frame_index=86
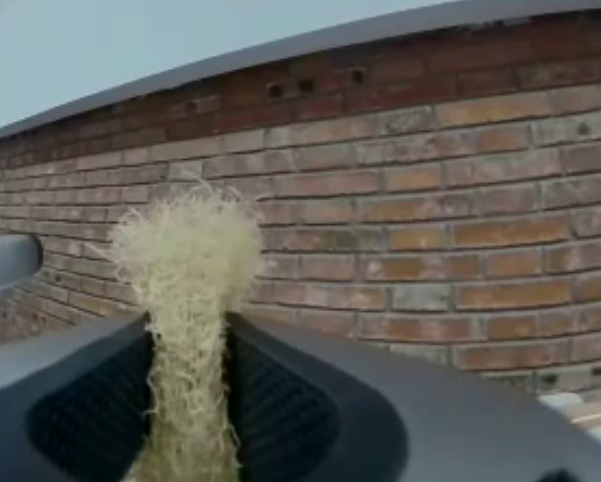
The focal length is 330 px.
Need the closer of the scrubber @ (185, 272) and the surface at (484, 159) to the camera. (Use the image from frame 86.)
The scrubber @ (185, 272)
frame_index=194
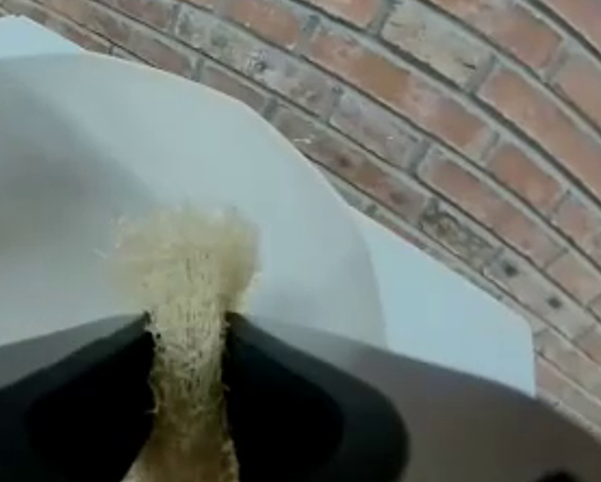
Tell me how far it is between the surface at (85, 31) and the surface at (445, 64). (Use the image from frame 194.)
0.564 meters
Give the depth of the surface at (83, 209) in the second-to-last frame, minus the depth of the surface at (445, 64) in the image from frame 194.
0.620 meters
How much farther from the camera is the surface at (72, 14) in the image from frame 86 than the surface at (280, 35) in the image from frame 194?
0.420 meters
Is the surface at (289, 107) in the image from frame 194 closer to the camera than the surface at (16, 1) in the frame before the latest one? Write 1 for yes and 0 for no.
1
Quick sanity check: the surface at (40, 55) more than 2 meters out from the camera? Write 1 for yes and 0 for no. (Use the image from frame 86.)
0
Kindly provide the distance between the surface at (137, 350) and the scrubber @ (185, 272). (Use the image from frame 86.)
0.029 meters
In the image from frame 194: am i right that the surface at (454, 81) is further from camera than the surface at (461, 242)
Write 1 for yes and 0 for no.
0
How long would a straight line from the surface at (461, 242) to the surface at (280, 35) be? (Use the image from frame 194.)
0.369 meters
